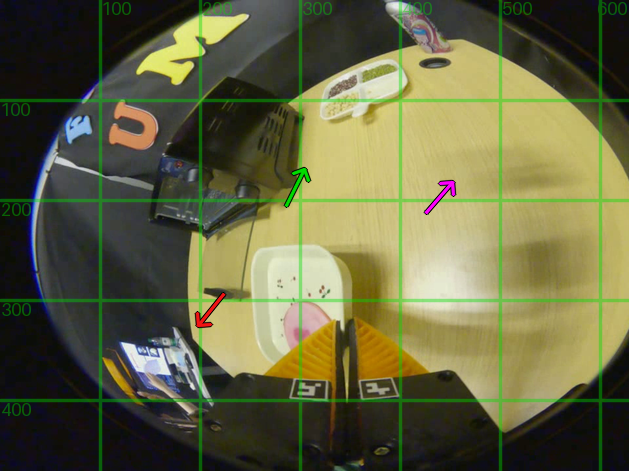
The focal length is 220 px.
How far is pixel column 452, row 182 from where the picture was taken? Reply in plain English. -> 160 millimeters or so.
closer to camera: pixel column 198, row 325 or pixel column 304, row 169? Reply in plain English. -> Pixel column 304, row 169 is nearer.
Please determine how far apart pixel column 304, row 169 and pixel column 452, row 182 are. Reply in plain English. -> Around 223 millimeters.
